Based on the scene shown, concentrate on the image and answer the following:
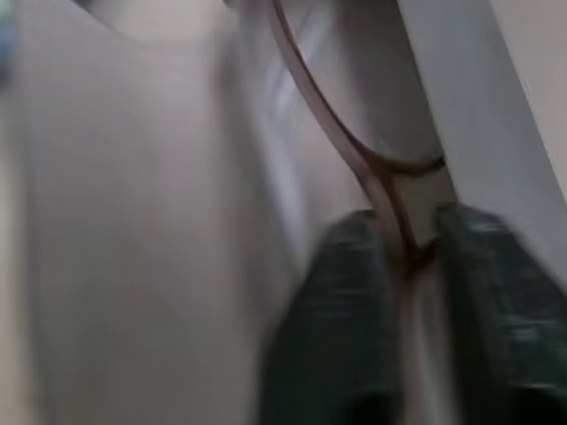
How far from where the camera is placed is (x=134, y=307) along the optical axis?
4.81 inches

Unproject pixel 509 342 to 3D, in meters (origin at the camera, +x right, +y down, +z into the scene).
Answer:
(0.025, 0.014, 0.066)

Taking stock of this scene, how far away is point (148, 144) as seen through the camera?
0.449ft

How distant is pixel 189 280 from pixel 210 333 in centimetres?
1.1

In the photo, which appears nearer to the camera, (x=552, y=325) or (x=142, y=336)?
(x=552, y=325)

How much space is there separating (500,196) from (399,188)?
0.02 meters

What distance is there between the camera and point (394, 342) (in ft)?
0.23

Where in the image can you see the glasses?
[353, 131]

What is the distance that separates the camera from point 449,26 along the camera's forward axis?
11.0cm

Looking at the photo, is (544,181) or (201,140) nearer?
(544,181)

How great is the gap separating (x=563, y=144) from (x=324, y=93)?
5.2 centimetres

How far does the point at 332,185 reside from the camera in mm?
122

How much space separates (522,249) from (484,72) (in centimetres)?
4.1

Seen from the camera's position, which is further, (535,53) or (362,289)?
(535,53)

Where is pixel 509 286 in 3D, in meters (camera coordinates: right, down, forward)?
(0.028, 0.009, 0.072)

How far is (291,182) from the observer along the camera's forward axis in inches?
4.84

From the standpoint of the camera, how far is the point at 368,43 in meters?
0.13

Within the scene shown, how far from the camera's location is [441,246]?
0.09 m
